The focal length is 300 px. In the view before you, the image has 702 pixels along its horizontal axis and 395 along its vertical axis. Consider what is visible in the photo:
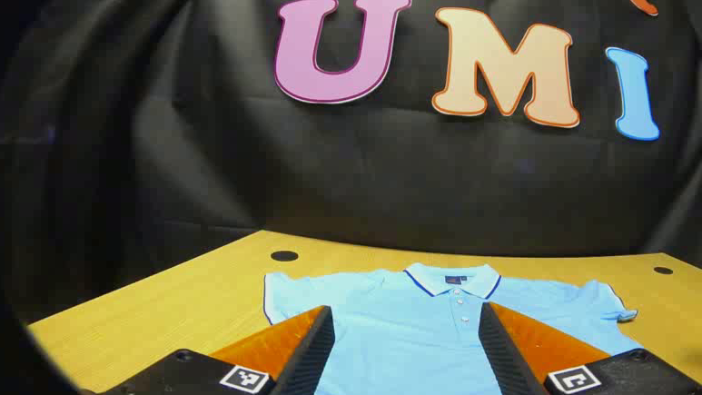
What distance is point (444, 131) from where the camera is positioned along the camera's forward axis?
1.787ft

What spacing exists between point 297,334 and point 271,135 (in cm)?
57.9

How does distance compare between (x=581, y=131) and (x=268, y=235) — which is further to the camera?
(x=268, y=235)

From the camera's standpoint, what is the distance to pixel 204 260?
488 mm

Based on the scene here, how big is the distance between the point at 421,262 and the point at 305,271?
0.227 meters

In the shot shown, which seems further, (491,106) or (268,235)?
(268,235)

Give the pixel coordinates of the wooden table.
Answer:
(166, 308)

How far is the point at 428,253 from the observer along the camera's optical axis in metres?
0.604

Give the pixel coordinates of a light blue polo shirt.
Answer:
[412, 361]

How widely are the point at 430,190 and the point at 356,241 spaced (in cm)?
20.8

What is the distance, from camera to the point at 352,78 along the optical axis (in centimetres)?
56.5

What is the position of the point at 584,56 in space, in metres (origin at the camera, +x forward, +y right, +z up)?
(0.427, 0.511, 0.372)

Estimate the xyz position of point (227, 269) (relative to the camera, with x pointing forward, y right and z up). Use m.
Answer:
(0.464, -0.221, -0.140)

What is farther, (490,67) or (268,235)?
(268,235)

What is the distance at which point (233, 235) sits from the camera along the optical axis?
0.693 m

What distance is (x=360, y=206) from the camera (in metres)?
0.618

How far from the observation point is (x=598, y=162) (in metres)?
0.466

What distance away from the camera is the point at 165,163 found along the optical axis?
2.239ft

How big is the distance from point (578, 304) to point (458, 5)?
70.8 cm
